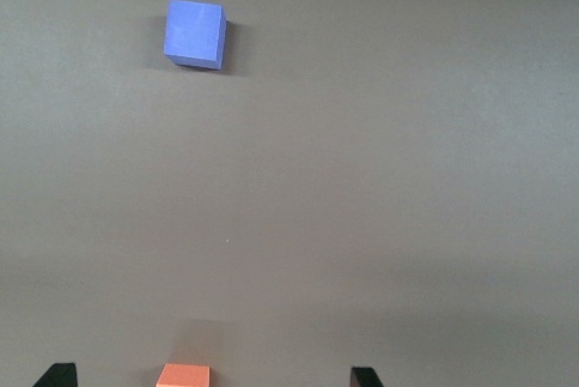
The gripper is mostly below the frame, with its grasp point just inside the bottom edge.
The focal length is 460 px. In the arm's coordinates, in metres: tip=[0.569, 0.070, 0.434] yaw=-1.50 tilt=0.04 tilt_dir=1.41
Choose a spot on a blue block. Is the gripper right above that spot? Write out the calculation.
Blue block: pixel (195, 25)
Where the gripper would land: (250, 217)
Offset right in the picture ≈ -0.056 m
Offset up in the picture ≈ 0.220 m
Picture right, in the arm's axes = (cos(yaw), sin(yaw)) = (cos(-1.50), sin(-1.50)) = (0.071, -0.997)
Picture up, in the arm's axes = (-sin(yaw), cos(yaw)) = (0.997, 0.071)
Move = offset right · picture right + offset up · picture up = -0.056 · (0.071, -0.997) + 0.220 · (0.997, 0.071) = (0.215, 0.071) m
Goal = tip + move = (0.569, 0.070) + (0.215, 0.071) = (0.784, 0.141) m
Distance to move = √(0.215² + 0.071²) = 0.226 m
Lined up (within 0.02 m)? 0.226 ≥ 0.02, so no
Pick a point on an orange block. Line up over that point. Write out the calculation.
Orange block: pixel (182, 385)
Where the gripper would land: (250, 217)
Offset right in the picture ≈ -0.085 m
Offset up in the picture ≈ -0.204 m
Picture right, in the arm's axes = (cos(yaw), sin(yaw)) = (cos(-1.50), sin(-1.50)) = (0.071, -0.997)
Picture up, in the arm's axes = (-sin(yaw), cos(yaw)) = (0.997, 0.071)
Move = offset right · picture right + offset up · picture up = -0.085 · (0.071, -0.997) + (-0.204) · (0.997, 0.071) = (-0.209, 0.070) m
Goal = tip + move = (0.569, 0.070) + (-0.209, 0.070) = (0.360, 0.140) m
Distance to move = √((-0.209)² + 0.070²) = 0.220 m
Lined up before the move (within 0.02 m)? 0.220 ≥ 0.02, so no
